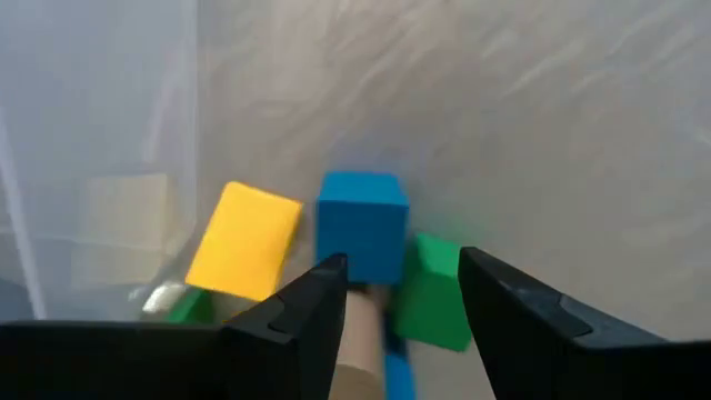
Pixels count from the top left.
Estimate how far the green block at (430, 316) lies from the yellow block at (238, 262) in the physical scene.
74 millimetres
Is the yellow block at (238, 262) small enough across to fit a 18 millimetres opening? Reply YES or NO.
NO
